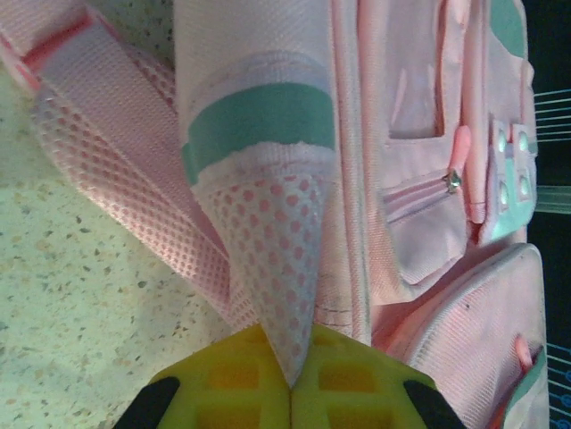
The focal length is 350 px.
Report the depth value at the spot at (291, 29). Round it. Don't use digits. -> eight centimetres
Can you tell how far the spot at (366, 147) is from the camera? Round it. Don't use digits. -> thirteen centimetres
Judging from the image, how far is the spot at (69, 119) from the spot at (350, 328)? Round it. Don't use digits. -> eleven centimetres
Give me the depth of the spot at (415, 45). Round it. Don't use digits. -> sixteen centimetres
